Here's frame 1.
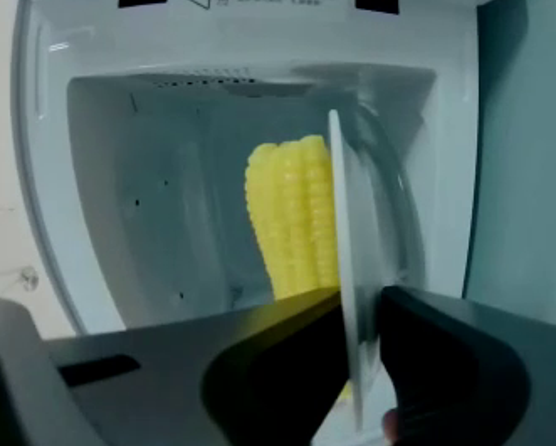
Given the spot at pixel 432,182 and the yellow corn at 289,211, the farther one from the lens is the spot at pixel 432,182.
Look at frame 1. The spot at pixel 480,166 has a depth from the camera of 13.0 centimeters.
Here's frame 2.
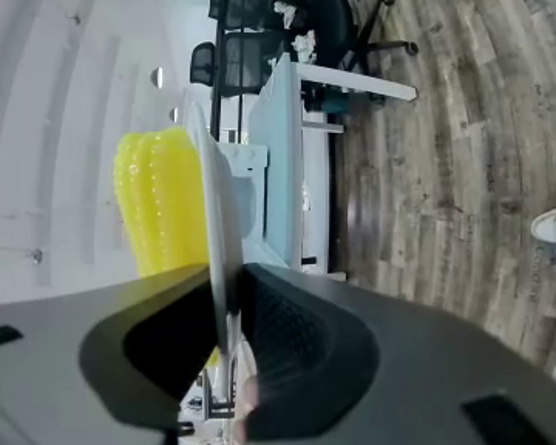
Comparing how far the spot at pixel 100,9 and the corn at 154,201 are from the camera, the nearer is the corn at 154,201.
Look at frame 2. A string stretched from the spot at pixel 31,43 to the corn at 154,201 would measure 415.7 centimeters.
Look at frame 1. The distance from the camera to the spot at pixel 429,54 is 8.8 centimeters.
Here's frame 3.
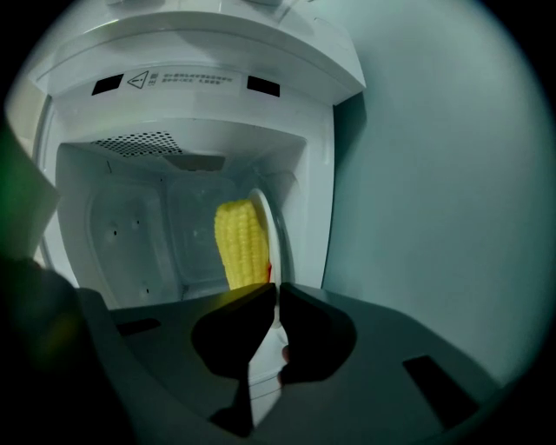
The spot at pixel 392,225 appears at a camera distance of 8.1 centimeters.
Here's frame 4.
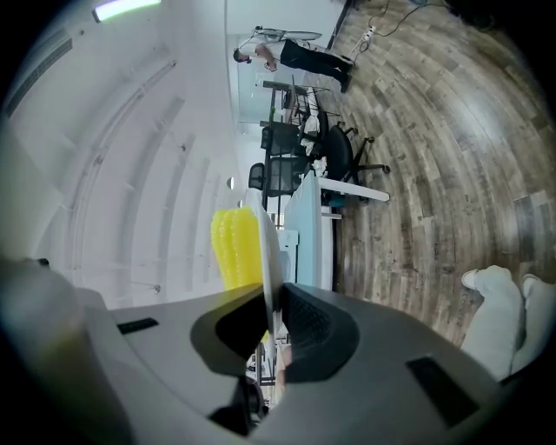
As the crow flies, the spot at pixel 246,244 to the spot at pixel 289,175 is 141.5 centimeters.
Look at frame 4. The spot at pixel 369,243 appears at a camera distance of 112.1 centimeters.
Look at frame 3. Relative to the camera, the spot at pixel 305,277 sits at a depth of 11.9 centimeters.
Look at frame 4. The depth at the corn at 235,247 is 9.9 centimeters.
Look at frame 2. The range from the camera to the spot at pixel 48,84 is 208.8 centimeters.
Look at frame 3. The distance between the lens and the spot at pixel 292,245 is 12.1 centimeters.
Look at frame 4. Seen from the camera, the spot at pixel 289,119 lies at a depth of 188.5 centimeters.
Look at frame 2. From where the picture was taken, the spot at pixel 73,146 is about 311.3 centimeters away.
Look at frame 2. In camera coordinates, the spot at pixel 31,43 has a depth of 144.4 centimeters.
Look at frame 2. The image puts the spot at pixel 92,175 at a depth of 391.1 centimeters.
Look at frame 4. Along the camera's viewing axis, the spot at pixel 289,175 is 140.9 centimeters out.
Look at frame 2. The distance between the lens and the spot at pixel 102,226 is 467.2 centimeters.
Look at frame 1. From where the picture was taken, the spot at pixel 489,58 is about 9.6 centimeters away.
